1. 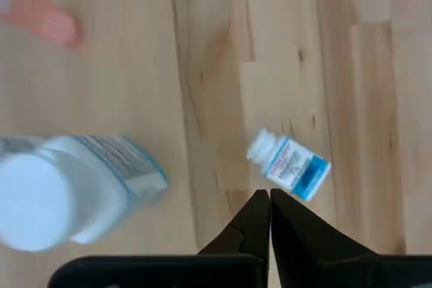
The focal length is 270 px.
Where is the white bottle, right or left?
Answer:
right
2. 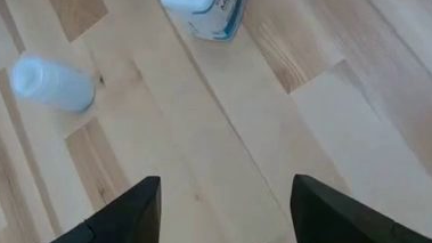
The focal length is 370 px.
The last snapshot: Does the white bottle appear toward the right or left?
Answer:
left
